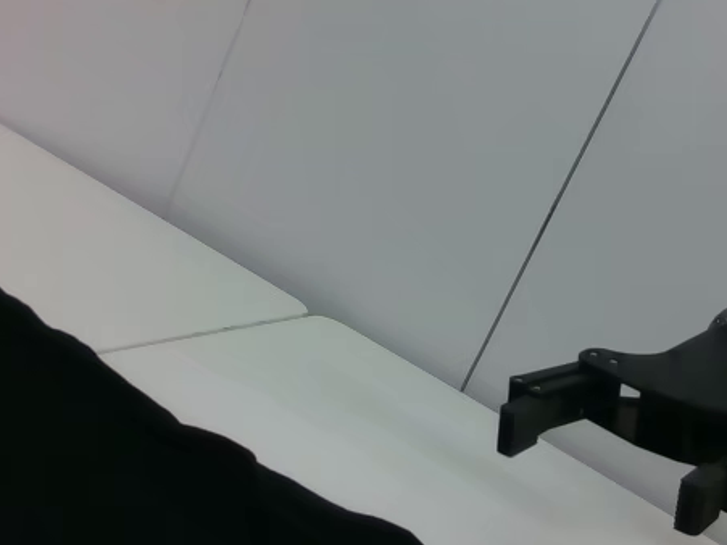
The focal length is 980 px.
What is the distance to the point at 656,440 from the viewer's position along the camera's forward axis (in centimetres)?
48.7

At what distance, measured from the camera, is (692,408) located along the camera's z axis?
1.524ft

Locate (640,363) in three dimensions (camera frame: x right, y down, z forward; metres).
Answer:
(0.142, 0.047, 0.506)

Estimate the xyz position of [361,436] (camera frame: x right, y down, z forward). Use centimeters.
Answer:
(-0.1, 12.1, 72.4)

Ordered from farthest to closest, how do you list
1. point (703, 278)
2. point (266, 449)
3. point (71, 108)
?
point (71, 108), point (703, 278), point (266, 449)

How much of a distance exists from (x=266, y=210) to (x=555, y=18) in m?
0.336

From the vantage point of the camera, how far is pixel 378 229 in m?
0.959

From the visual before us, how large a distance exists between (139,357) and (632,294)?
0.444 m

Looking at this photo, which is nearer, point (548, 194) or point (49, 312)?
point (49, 312)

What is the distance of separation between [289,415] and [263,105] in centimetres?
39.9

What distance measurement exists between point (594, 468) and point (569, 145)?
0.963 feet

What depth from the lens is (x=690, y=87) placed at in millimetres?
843

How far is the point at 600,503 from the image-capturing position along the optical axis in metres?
0.812

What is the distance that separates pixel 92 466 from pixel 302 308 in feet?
1.479

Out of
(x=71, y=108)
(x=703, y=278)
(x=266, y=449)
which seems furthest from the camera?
(x=71, y=108)

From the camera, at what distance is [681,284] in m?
0.864

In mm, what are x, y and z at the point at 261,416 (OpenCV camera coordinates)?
(-70, 100, 680)

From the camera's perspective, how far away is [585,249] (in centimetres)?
89.1

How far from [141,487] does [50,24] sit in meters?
0.701

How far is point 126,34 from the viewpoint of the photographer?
1036 millimetres

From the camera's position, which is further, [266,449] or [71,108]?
[71,108]

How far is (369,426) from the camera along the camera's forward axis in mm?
747

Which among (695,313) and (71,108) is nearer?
(695,313)
